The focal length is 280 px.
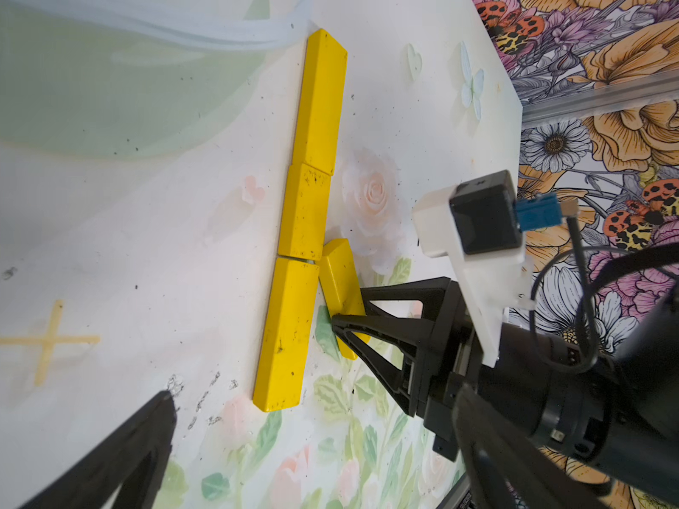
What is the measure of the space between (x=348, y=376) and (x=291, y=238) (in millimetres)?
132

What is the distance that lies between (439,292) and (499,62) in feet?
1.788

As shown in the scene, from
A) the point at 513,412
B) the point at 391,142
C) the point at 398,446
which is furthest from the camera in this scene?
the point at 398,446

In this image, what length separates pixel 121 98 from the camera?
11.8 cm

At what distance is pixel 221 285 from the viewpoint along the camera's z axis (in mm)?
158

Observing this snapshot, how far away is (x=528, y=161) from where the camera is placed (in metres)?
0.762

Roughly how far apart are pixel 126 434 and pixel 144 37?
0.152m

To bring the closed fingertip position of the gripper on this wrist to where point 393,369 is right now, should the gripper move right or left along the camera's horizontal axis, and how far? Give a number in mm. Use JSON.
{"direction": "right", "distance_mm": 46}

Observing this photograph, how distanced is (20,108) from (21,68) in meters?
0.014

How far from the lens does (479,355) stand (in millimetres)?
173

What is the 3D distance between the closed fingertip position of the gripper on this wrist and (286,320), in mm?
88

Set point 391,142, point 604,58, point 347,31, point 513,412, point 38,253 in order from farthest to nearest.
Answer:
point 604,58, point 391,142, point 347,31, point 513,412, point 38,253

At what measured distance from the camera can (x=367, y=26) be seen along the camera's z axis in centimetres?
24.4

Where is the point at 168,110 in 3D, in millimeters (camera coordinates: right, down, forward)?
(-84, -66, 132)

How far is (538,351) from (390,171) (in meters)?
0.177

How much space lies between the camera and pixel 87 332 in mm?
115

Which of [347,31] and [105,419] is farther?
[347,31]

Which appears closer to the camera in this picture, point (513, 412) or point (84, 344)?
point (84, 344)

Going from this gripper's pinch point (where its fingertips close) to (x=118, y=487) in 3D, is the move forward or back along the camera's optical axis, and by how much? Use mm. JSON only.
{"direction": "back", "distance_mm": 30}

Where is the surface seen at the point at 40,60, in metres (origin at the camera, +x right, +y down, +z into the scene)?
(-0.115, -0.070, 0.098)

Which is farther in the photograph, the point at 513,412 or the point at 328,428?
the point at 328,428

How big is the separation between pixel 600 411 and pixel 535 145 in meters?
0.767

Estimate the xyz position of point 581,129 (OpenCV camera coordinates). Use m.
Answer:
(0.558, -0.273, 0.700)

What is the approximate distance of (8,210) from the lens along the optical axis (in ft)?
0.312

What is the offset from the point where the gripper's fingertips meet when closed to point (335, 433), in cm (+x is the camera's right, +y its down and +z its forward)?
(0.3, 9.2, 14.6)

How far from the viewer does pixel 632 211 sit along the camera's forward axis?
2.087 feet

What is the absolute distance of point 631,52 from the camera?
22.25 inches
